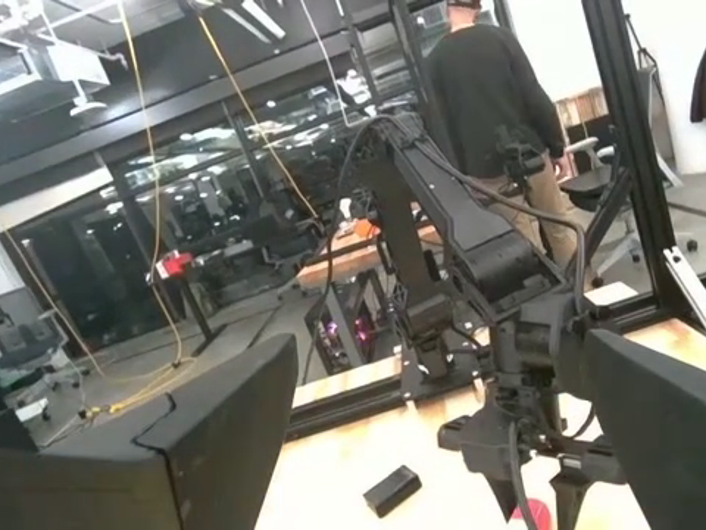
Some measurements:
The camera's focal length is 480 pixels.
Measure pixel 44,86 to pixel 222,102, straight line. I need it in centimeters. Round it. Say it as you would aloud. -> one hundred forty-eight centimetres
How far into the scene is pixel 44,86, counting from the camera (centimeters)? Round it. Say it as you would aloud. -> four hundred forty-one centimetres
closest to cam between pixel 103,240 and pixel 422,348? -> pixel 422,348
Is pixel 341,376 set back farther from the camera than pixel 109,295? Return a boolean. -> false
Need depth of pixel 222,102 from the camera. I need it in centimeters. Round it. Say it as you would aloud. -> four hundred forty-eight centimetres
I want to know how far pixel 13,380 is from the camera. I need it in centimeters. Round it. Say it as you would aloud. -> four hundred twenty-eight centimetres
